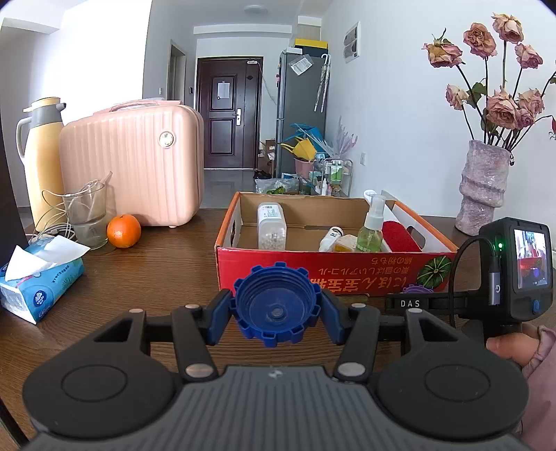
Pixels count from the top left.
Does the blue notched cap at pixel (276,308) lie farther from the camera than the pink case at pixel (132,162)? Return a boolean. false
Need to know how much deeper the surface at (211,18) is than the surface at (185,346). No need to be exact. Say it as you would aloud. two hundred ninety centimetres
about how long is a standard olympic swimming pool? 50 meters
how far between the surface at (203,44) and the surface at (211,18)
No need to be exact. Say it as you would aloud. sixty-four centimetres
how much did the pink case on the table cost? i can't tell its price from the photo.
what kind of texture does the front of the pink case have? raised vertical ridges
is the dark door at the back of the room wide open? no, it's shut
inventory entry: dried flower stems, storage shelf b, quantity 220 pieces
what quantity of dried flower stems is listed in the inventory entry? the entry lists 220 pieces of dried flower stems.
